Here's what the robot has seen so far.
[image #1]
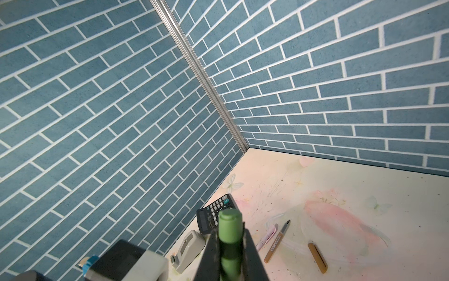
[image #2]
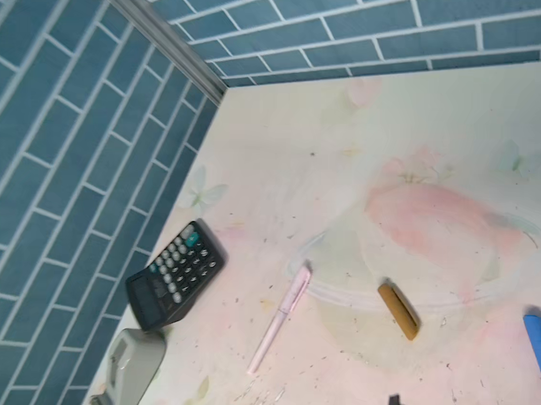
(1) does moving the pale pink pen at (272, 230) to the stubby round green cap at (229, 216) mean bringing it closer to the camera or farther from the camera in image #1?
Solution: closer
